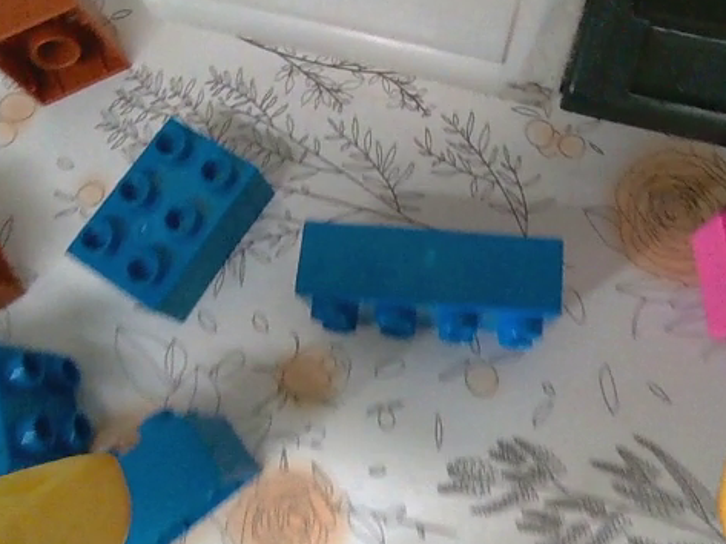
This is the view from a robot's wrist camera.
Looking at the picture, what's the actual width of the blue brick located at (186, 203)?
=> 3.5 centimetres
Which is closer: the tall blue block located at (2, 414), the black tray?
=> the tall blue block
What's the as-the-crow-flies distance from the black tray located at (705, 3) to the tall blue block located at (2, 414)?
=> 21.7 centimetres
